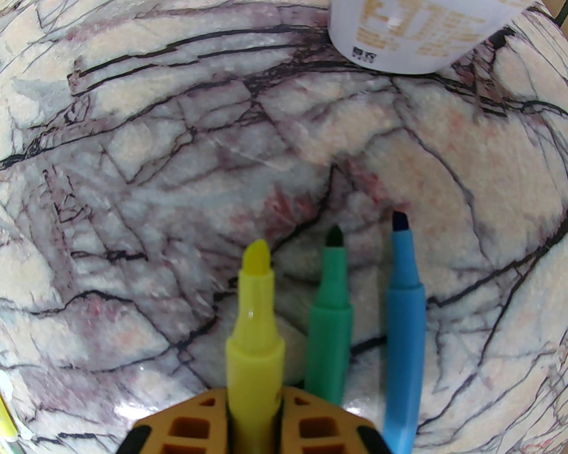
> What's the along-axis gap between the gripper tips and the white container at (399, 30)?
(A) 6.9 cm (B) 1.6 cm (C) 3.3 cm
(C)
> How far to the side of the end effector does the uncapped green pen at (331, 310) lie?
(A) 2.1 cm left (B) 2.1 cm right
(B)
> Would the hand remain short of the blue pen at (400, 318) following a 2 cm forward move along its axis?
(A) No (B) Yes
(A)
> gap between jaw tips and the yellow pen at (255, 310)?
(A) 1.5 cm (B) 3.3 cm (C) 7.2 cm
(B)
> How much left-right adjustment before the fingers are lined up with the white container?
(A) 4.4 cm right (B) 4.4 cm left
(A)
> Given the gripper's current pointing direction, how far ahead of the fingertips is the uncapped green pen at (331, 310)? Answer in cm.
1.0 cm.
> what sideways move puts the gripper in line with the blue pen at (400, 318)?
(A) 4.6 cm right (B) 4.6 cm left
(A)
